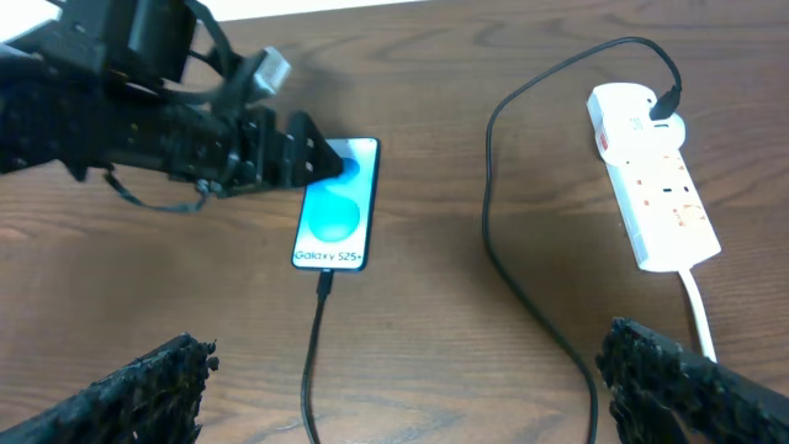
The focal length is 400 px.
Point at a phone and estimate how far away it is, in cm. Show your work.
Position in the image: (335, 221)
Opposite edges: (303, 199), (373, 208)
Span in pixels = √((373 − 303)² + (208 − 199)²) = 71 px
Real span ≈ 7.8 cm
Distance = focal length × real span ÷ span in pixels = 400 × 7.8 ÷ 71 = 43.9 cm
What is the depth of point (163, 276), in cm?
42.1
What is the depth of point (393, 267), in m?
0.395
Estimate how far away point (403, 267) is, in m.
0.394
